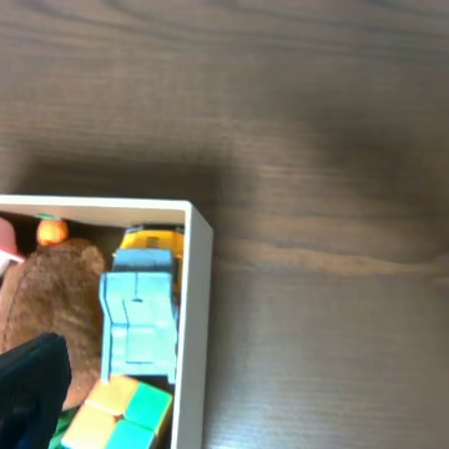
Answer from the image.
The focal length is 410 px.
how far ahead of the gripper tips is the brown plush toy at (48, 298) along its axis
12.9 centimeters or so.
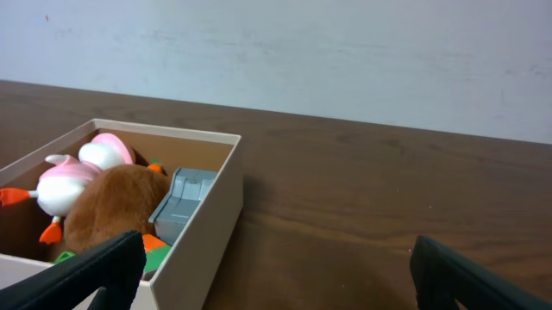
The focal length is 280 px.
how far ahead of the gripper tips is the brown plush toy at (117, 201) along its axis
12.9 centimeters or so.
